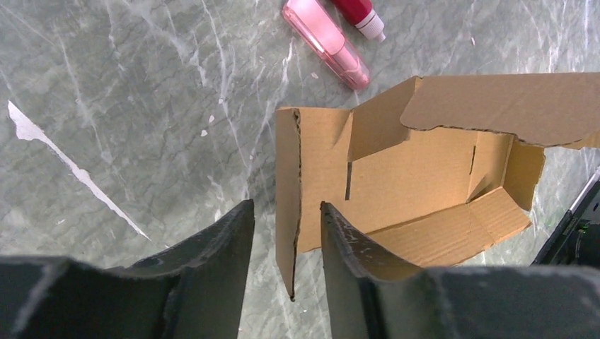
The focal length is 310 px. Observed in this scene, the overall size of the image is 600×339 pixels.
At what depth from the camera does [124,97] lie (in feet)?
0.588

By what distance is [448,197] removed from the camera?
0.916 ft

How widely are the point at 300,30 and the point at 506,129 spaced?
15.9cm

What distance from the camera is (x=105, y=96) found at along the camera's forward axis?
0.175m

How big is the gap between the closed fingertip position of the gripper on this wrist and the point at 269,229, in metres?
0.081

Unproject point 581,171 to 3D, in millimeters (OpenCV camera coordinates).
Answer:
(390, 1, 418)

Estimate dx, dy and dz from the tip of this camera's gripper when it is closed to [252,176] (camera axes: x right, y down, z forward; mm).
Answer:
(-27, -14, 67)

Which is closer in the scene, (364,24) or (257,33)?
(257,33)

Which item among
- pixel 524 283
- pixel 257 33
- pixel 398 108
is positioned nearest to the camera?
pixel 524 283

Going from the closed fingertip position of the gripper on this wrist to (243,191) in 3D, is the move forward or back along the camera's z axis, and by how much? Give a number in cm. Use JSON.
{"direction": "forward", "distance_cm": 6.5}

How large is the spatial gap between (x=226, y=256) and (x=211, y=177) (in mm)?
120

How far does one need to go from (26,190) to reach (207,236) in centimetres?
13.4

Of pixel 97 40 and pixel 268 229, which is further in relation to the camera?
pixel 268 229

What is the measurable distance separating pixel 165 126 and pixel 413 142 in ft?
0.584

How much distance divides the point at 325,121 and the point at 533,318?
15.3 cm

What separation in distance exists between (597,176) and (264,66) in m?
0.516

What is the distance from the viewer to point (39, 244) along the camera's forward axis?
0.167m

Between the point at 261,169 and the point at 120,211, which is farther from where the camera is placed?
the point at 261,169

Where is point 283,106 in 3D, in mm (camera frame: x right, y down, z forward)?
(-12, -47, 222)

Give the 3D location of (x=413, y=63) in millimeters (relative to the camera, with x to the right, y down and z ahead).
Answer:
(102, -97, 272)

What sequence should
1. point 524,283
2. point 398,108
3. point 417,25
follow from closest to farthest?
point 524,283 < point 398,108 < point 417,25

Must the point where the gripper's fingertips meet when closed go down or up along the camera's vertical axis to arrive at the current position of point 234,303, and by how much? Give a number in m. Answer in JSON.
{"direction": "down", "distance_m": 0.028}

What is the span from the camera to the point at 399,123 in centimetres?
14.8

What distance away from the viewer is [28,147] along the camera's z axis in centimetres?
16.2

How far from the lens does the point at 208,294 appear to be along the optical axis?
73 millimetres

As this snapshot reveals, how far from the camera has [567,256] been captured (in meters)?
0.395

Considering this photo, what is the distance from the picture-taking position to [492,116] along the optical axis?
0.108m
